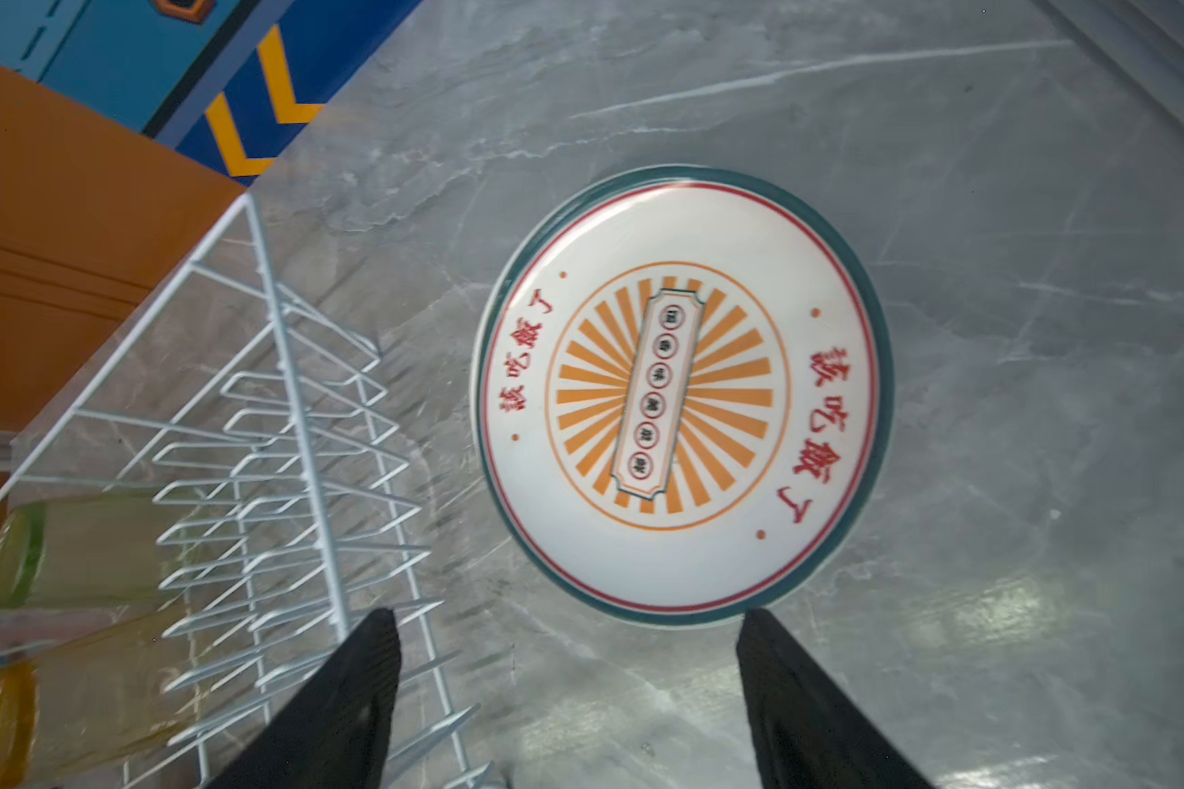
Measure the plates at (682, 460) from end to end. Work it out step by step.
Actual span ~ 18.0 cm
Edge pixels: (682, 166), (682, 624)
Span in pixels = 624 - 166 = 458 px
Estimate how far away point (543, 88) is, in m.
0.310
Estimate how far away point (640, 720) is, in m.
0.217
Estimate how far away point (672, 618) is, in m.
0.175
